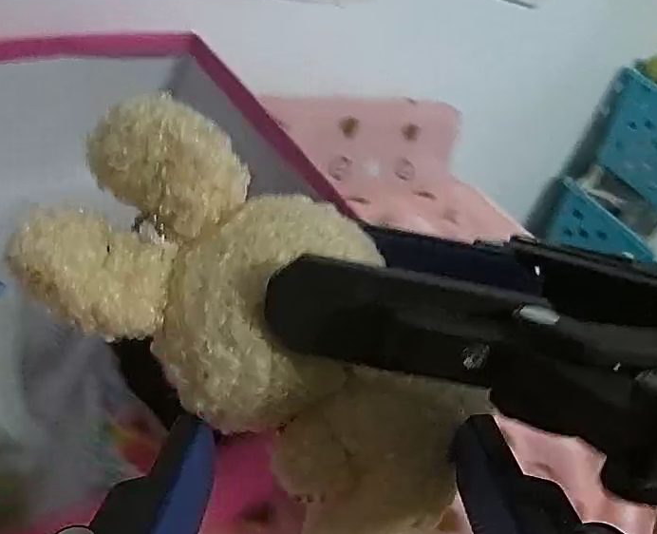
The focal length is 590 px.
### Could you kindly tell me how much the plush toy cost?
I'm sorry, but I can't tell the toy's price from the photo.

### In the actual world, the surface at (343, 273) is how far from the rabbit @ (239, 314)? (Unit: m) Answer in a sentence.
The surface at (343, 273) and the rabbit @ (239, 314) are 0.022 m apart.

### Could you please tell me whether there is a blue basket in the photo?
Yes, there is.

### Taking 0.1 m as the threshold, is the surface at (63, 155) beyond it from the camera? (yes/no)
Yes.

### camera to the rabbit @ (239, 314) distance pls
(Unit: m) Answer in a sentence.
The estimated depth of the rabbit @ (239, 314) from the camera is 0.111 m.

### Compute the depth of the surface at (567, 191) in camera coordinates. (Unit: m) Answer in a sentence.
The surface at (567, 191) appears at a camera distance of 0.918 m.

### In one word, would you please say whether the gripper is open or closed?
Open

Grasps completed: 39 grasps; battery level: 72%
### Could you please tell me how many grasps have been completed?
So far, 39 grasps have been completed.

